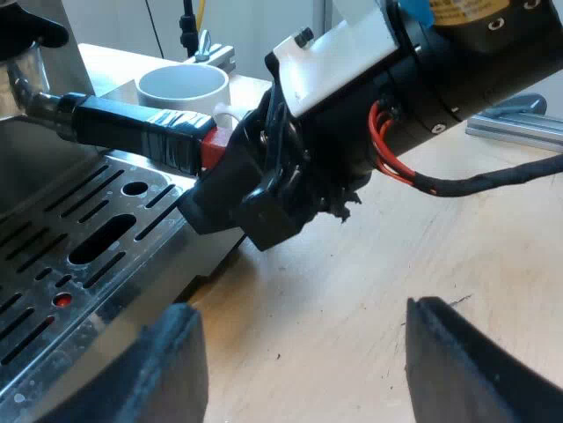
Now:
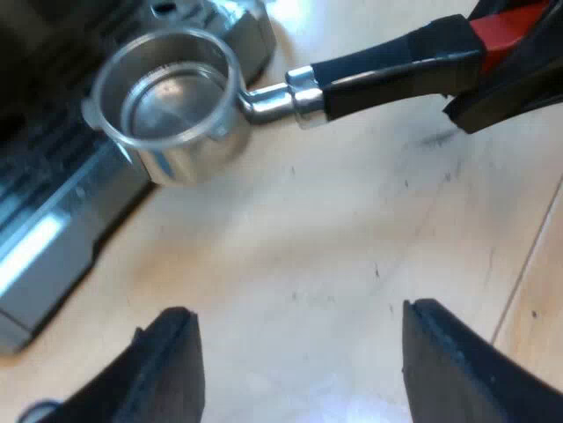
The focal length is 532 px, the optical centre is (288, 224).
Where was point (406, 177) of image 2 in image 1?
hidden
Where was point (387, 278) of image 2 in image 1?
out of view
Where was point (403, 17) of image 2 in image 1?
[375, 198]
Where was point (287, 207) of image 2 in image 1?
[276, 403]
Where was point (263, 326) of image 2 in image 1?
out of view
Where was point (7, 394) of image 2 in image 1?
out of view
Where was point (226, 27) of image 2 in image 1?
hidden
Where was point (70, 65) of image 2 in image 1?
[24, 251]
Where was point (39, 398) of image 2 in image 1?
out of view
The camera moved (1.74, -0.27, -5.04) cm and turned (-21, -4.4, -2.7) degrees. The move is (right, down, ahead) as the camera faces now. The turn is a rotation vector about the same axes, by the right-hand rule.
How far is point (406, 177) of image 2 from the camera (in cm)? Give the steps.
Same point in image 1: hidden, so can't triangulate
Depth by eye ≈ 39.8 cm
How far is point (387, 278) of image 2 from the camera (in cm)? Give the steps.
Same point in image 1: out of view, so can't triangulate
Depth by eye ≈ 35.4 cm
